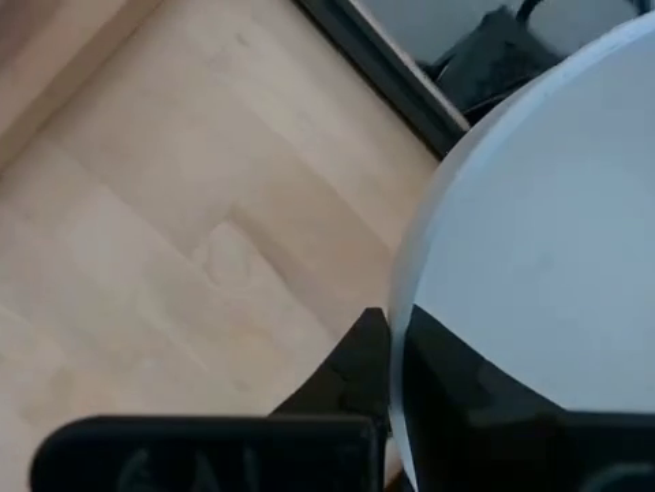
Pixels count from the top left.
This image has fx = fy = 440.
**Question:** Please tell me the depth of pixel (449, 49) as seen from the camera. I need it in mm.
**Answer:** I'd say 285 millimeters.

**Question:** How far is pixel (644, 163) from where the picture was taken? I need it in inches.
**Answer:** About 4.5 inches.

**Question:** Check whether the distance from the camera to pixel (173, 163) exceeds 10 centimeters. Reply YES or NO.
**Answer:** YES.

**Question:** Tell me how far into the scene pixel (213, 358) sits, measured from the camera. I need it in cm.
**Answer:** I'd estimate 28.2 centimeters.

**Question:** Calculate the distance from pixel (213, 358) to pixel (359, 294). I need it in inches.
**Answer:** Roughly 4.0 inches.

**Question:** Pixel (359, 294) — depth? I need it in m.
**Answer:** About 0.290 meters from the camera.

